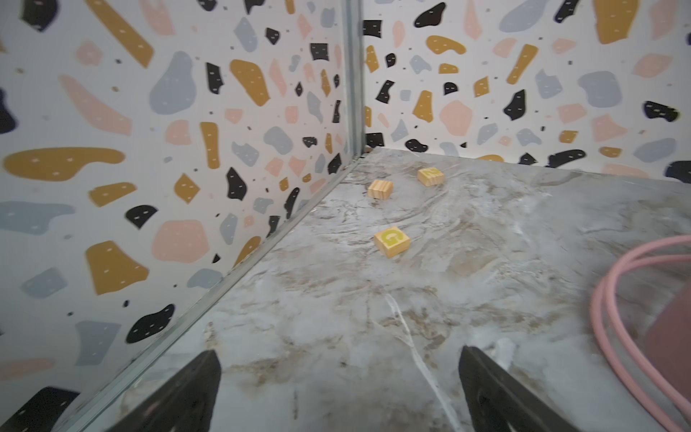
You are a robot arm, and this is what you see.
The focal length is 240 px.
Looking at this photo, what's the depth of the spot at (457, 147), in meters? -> Approximately 0.483 meters.
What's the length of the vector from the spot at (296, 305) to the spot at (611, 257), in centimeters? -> Approximately 32.3 centimeters.
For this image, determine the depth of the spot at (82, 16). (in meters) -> Approximately 0.185 meters.
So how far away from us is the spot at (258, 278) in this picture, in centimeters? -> Approximately 26.7 centimeters.
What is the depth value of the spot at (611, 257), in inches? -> Approximately 9.7 inches.
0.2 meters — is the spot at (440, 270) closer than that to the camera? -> No.
